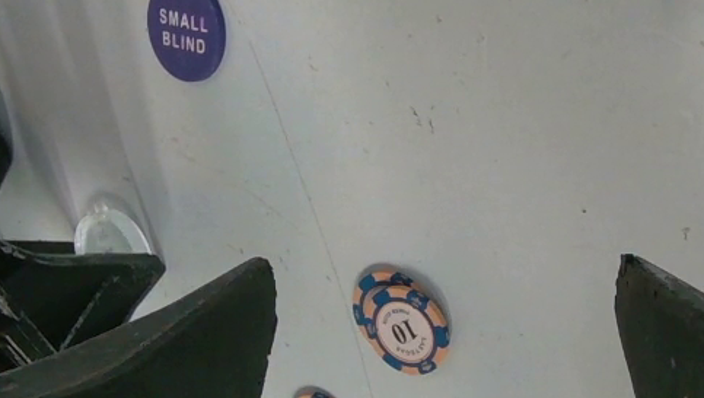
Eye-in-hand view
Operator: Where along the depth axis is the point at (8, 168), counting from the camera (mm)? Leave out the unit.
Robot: 420
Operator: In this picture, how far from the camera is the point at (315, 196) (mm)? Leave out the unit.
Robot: 282
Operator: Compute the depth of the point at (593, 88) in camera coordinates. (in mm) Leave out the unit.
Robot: 197
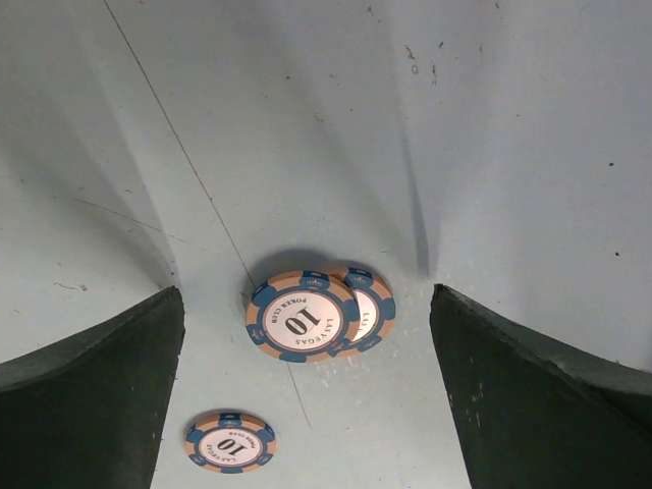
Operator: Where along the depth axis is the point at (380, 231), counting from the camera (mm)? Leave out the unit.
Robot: 143
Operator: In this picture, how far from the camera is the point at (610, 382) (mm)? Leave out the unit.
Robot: 71
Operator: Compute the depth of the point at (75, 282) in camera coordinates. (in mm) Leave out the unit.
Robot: 143
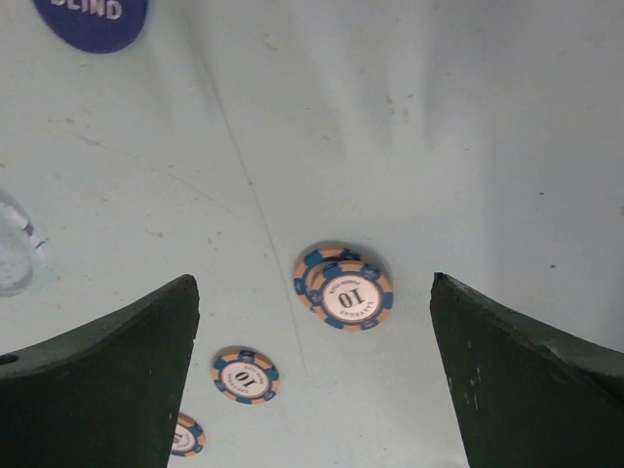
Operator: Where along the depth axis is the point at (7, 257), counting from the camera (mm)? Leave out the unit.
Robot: 229
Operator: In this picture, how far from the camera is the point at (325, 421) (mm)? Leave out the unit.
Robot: 253
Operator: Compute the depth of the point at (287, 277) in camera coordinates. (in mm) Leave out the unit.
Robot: 209
